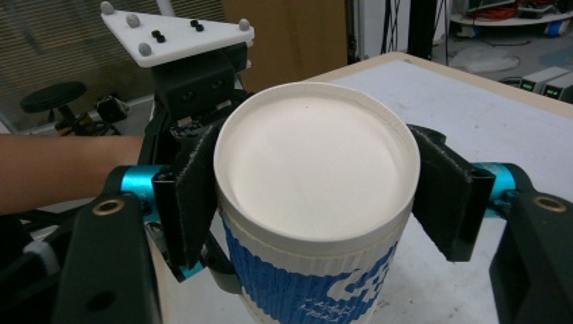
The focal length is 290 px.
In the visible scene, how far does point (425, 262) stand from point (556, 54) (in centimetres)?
246.6

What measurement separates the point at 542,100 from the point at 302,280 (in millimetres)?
496

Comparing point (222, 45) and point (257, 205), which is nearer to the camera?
point (257, 205)

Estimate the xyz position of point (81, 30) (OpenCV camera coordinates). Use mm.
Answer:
(-1380, -882, 1961)

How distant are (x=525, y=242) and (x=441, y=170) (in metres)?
0.03

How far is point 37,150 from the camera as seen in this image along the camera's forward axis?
0.954 feet

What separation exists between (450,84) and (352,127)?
0.49 m

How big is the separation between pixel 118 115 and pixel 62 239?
8.500 feet

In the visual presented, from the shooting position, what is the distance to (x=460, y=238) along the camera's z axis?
7.7cm

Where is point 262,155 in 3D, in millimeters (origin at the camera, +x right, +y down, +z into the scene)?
(-7, -2, 86)

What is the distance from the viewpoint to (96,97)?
7.285 feet

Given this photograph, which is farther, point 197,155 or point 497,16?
point 497,16

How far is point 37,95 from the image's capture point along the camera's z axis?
5.873 ft

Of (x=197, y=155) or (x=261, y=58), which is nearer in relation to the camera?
(x=197, y=155)

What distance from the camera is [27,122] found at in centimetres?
215.3

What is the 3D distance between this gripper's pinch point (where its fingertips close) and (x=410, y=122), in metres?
0.35

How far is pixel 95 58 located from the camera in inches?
81.94

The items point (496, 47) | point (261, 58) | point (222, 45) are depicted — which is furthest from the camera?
point (496, 47)

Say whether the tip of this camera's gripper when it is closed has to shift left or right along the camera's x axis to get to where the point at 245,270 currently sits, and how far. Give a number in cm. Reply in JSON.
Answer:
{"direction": "left", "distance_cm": 2.2}

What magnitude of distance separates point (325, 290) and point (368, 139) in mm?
45

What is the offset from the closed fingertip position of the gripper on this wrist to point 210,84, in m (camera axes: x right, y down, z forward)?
(-0.055, -0.053, 0.065)

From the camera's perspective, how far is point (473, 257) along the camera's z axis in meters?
0.24

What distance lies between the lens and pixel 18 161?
0.932ft

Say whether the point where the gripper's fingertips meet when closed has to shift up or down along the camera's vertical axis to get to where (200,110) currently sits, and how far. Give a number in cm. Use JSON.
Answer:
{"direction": "up", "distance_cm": 4.0}

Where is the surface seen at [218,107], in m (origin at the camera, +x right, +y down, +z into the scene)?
(-0.045, -0.036, 0.195)

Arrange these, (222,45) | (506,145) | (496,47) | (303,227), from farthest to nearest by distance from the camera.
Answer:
(496,47) → (506,145) → (222,45) → (303,227)

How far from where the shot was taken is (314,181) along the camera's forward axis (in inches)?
3.19
